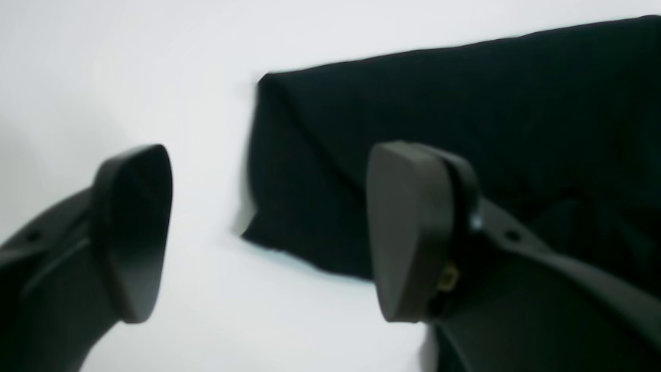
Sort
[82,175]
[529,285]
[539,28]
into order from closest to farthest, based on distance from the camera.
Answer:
[529,285], [82,175], [539,28]

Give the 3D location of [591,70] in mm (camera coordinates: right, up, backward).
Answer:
(200, 89, -350)

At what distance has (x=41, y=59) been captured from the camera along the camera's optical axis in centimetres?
27.9

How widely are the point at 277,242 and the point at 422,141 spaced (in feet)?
0.420

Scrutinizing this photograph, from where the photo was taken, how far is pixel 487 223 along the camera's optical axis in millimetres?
84

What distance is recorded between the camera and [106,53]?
29.0 cm

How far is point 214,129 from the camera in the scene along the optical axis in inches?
11.35

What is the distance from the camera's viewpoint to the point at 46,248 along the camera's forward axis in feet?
0.225

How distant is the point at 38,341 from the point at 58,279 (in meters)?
0.010

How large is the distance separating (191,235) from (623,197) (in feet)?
0.978

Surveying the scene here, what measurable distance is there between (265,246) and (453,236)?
19.8 centimetres

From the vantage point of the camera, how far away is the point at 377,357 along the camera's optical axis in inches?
10.15

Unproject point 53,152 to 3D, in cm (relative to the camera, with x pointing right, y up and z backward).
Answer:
(-18.7, 2.3, -25.9)

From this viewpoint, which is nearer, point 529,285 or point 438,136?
point 529,285

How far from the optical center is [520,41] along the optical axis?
35.1cm

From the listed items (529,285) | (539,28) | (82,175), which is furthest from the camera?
(539,28)

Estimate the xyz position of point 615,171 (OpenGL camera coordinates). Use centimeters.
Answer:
(20.1, 1.0, -32.1)

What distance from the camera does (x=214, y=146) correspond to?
285 millimetres

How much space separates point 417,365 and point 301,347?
0.237 feet

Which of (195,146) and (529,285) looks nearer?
(529,285)

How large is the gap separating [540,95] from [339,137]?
0.159 meters

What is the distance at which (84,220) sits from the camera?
0.256ft

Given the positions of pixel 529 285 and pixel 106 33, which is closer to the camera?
pixel 529 285
